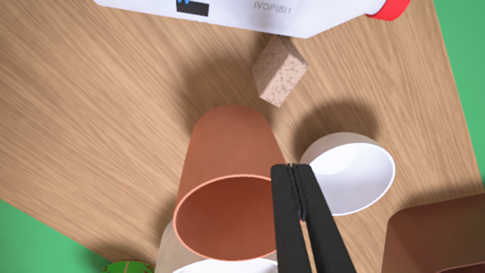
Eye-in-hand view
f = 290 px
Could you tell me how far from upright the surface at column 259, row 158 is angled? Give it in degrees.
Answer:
2°.
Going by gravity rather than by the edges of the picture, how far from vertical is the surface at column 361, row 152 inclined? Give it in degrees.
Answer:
42°.
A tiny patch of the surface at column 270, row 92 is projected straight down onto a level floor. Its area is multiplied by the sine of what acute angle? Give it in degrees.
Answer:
89°.
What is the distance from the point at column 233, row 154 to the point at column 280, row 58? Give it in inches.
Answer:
3 in.
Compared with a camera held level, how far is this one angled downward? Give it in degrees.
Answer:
56°.
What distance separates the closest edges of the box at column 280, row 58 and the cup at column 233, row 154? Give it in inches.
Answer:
1 in.
